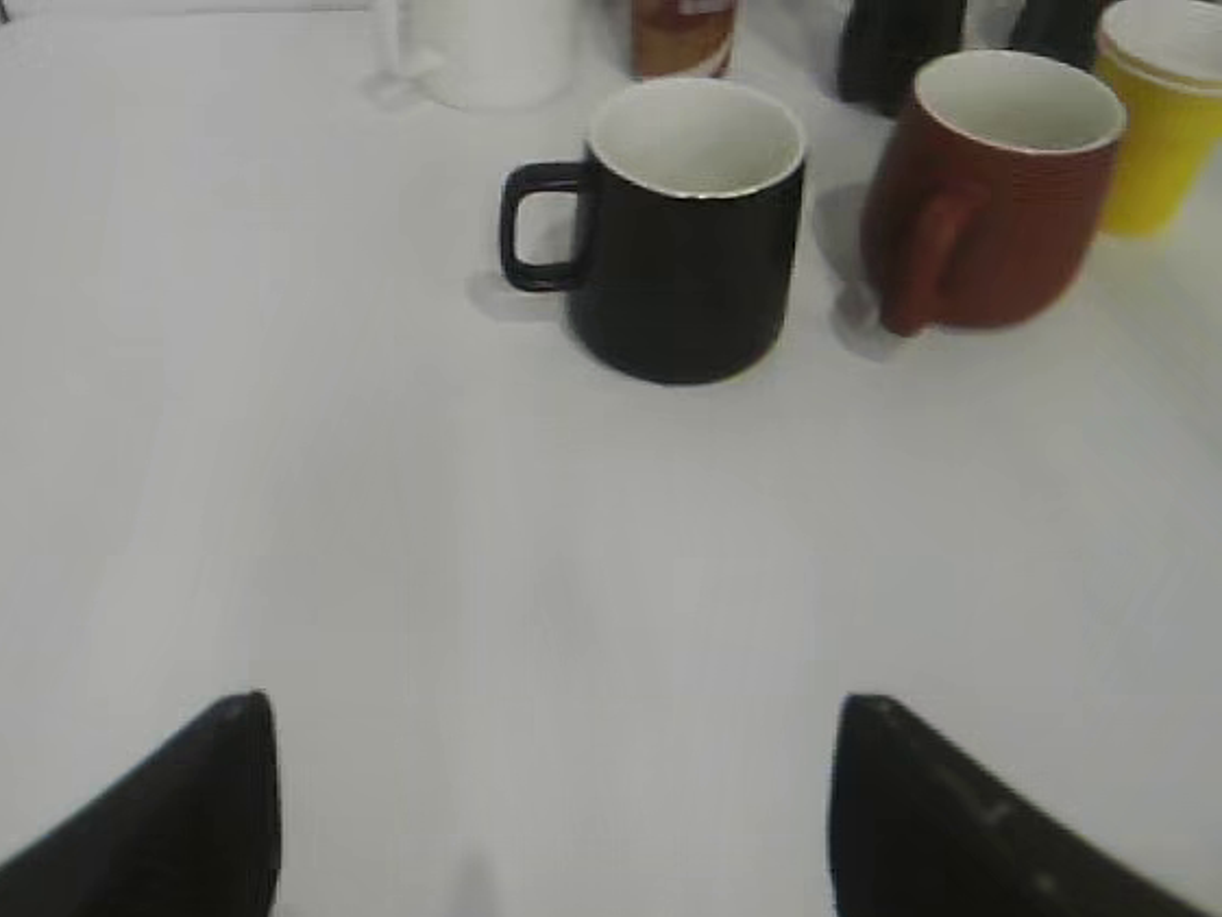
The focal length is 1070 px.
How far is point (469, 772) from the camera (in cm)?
30.8
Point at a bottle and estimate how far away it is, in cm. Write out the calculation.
Pixel: (682, 35)
Opposite edges: (632, 38), (732, 38)
Apparent size = 732 − 632 = 100 px
True size ≈ 5.1 cm
Distance = focal length × true size ÷ apparent size = 1070 × 5.1 ÷ 100 = 54.6 cm
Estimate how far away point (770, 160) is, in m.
0.40
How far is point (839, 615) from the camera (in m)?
0.34
